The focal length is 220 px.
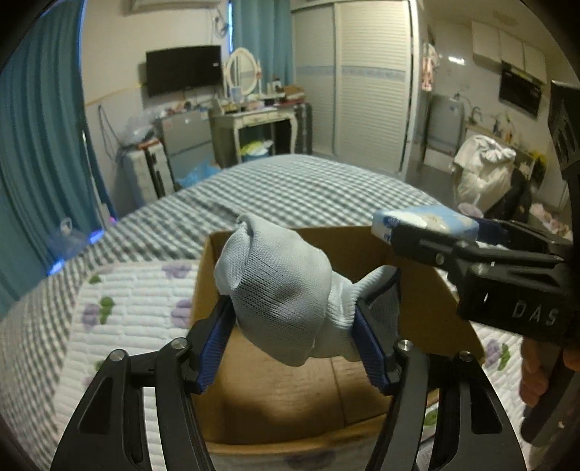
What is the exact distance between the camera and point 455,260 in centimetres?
7.9

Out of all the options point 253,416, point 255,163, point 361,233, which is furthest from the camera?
point 255,163

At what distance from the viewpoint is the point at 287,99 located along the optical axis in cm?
190.2

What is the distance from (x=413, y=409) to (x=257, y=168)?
1.939 feet

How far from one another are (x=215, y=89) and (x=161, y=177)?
41.29 inches

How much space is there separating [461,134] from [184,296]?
11.172 ft

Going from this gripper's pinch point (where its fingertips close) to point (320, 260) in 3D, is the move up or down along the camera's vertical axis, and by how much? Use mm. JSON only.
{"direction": "up", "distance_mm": 27}

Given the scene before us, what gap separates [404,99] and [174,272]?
7.284ft

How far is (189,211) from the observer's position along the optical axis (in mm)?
413

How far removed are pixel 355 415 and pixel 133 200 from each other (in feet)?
6.82

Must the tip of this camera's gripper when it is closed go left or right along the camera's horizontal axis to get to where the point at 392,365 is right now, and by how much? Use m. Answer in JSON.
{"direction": "right", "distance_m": 0.036}

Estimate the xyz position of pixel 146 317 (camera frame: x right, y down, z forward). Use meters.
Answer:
(-0.176, 0.092, 0.229)

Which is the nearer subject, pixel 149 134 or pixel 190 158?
pixel 149 134

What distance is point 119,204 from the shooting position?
1.50 m

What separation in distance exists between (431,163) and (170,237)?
11.003 ft

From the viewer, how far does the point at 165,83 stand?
4.188 ft

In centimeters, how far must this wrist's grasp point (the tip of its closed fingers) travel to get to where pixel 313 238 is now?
10.9

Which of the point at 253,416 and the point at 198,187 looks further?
the point at 198,187

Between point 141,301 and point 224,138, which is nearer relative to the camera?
point 141,301

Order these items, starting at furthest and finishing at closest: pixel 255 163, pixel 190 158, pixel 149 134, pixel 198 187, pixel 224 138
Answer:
pixel 224 138
pixel 190 158
pixel 149 134
pixel 255 163
pixel 198 187

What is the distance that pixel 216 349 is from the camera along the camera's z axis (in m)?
0.08

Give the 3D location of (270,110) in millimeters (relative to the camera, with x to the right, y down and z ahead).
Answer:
(-156, -1229, 1804)

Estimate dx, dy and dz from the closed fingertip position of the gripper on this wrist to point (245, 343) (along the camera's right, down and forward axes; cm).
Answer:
(-4.7, 7.6, 9.7)

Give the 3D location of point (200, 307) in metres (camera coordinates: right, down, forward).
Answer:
(-0.064, 0.047, 0.152)

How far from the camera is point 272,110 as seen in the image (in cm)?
181.6

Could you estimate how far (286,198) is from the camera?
45.2cm

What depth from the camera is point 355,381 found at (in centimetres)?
19.3
